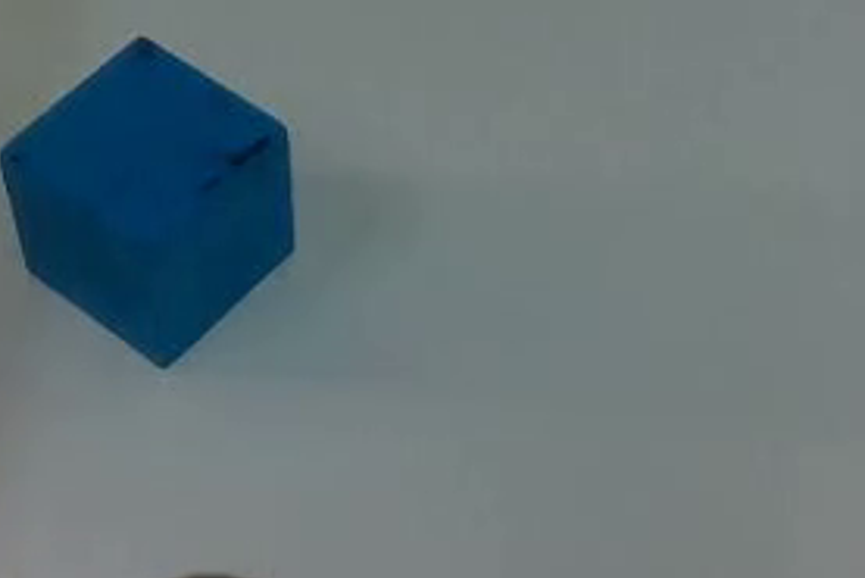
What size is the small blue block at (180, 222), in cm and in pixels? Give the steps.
Physical size: about 6.7 cm
Endpoints: (63, 96), (246, 293)
Size in the image = sqrt((246 - 63)^2 + (293 - 96)^2) = 269 px
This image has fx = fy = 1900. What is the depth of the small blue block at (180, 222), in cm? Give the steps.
Distance = focal length * physical size / size in the image = 1900 * 6.7 / 269 = 47.3 cm
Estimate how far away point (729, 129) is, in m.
0.515
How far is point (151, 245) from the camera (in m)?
0.431
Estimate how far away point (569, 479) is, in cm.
44.5
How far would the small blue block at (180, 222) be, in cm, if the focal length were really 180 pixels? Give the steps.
Distance = focal length * physical size / size in the image = 180 * 6.7 / 269 = 4.5 cm
